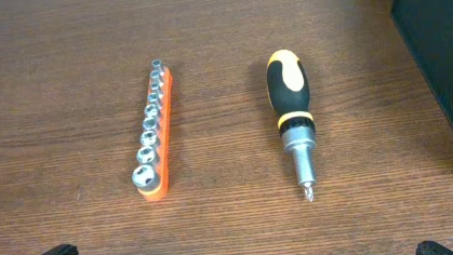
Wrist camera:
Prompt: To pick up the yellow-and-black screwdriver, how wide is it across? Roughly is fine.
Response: 0.02 m.

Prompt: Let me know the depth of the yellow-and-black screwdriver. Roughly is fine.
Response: 0.25 m.

